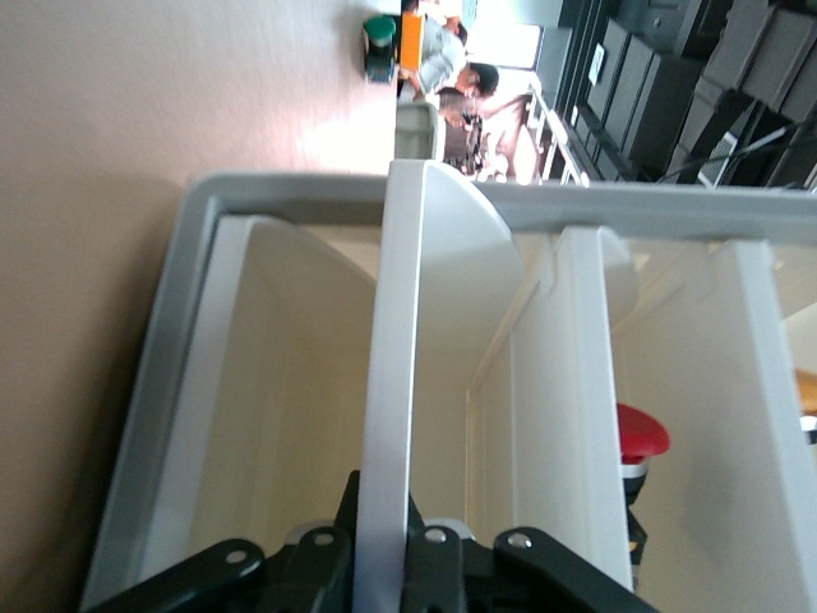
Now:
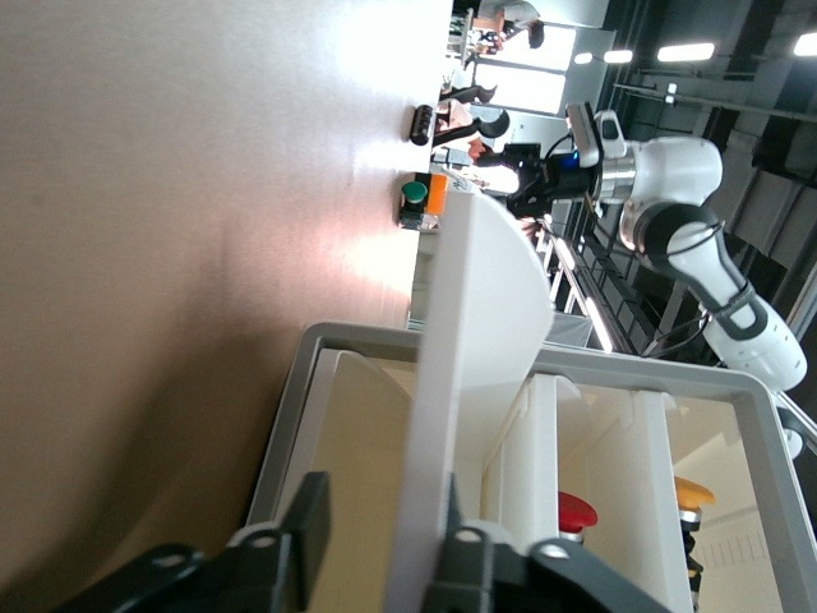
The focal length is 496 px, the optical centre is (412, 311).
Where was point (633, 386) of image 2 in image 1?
[716, 234]
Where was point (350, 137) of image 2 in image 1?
out of view
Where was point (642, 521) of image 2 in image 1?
[740, 437]
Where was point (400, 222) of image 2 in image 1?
[366, 73]
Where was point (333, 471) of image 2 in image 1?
[271, 398]
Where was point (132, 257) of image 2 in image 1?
out of view
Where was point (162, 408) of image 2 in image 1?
out of view
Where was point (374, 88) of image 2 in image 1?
out of view
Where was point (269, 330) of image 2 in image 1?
[72, 170]
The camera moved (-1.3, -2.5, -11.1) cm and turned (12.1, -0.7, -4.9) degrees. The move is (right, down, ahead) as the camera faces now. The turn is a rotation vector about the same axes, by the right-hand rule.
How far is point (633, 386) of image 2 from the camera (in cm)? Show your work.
Match in image 1: (716, 234)
Lens distortion: small
Without the rotation = (716, 234) rotated by (-12.1, 0.7, 4.9) degrees = (724, 366)
Disparity in x = 724 − 633 = 91 px
Pixels from centre = 724 − 412 = 312 px
Depth = (focal length × move right − pixels from centre × move ahead) ÷ disparity = (496 × (-1.3) − 312 × (-11.1)) ÷ 91 = (-644.8 − (-3463.2)) ÷ 91 = 2818.4 ÷ 91 = 31.0 cm
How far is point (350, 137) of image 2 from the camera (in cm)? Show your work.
Match in image 1: out of view, so can't triangulate
Depth ≈ 35.6 cm
